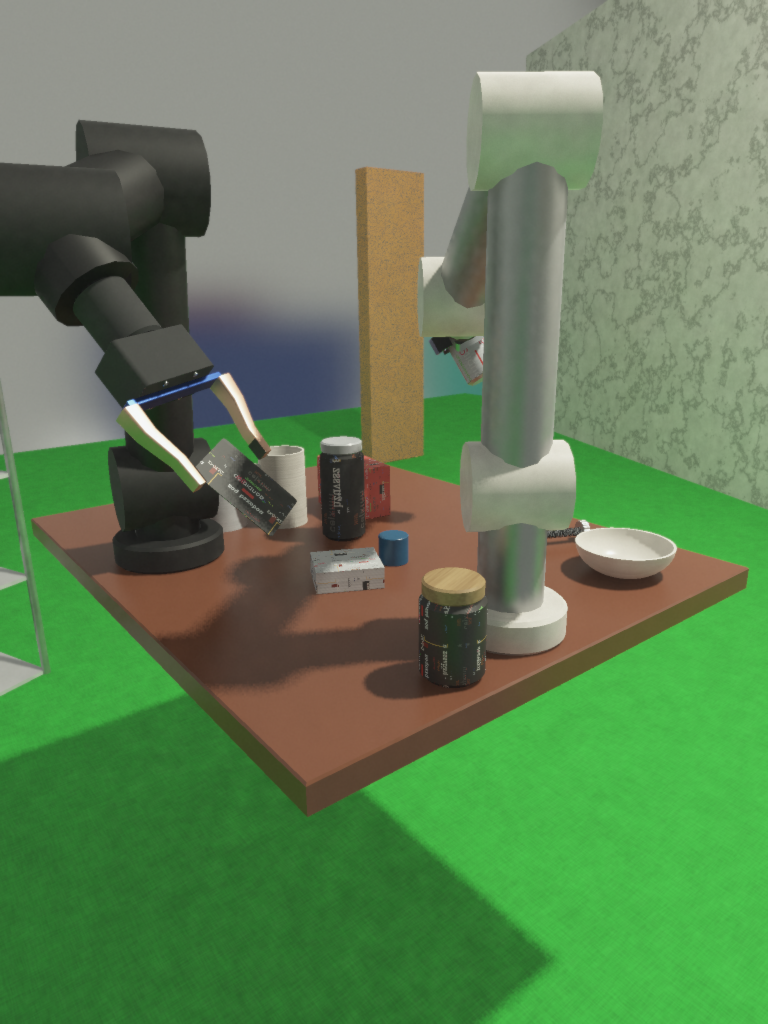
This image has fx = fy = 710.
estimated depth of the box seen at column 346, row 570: 821 mm
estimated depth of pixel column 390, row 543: 894 mm
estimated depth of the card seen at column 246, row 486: 615 mm
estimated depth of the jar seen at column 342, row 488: 968 mm
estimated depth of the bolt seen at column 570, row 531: 972 mm
